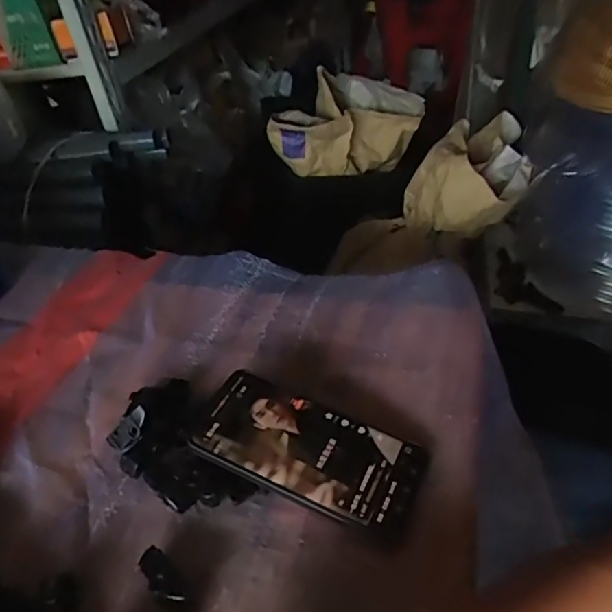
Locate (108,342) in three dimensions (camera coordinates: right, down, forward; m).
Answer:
(-0.195, 0.036, 0.533)

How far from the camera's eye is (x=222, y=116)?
1305 mm

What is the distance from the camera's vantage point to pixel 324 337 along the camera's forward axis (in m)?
0.506

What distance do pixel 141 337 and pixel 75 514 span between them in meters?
0.188

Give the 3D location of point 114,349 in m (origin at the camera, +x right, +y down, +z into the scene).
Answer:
(-0.185, 0.042, 0.523)

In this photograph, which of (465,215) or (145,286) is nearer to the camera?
(145,286)

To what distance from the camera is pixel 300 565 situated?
34.0 centimetres

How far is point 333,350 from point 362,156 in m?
0.795

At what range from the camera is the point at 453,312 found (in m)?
0.505

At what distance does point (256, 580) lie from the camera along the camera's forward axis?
33.9cm

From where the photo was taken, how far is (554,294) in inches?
34.10

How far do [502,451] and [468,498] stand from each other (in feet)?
0.203

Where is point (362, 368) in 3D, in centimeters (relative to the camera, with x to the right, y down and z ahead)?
(5.0, 5.5, 47.0)

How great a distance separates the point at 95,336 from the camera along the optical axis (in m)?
0.538

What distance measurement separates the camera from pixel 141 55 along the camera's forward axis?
42.36 inches

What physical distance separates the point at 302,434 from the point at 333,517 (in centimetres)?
6.4

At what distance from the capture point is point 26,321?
57.2cm

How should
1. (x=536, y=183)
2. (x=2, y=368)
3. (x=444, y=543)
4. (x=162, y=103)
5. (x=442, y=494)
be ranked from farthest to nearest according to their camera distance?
(x=162, y=103) > (x=536, y=183) > (x=2, y=368) > (x=442, y=494) > (x=444, y=543)

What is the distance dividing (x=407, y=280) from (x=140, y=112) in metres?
0.853

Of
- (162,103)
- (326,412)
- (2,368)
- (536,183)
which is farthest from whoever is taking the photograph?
(162,103)

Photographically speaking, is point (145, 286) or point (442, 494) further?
point (145, 286)

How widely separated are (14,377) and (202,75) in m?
1.025
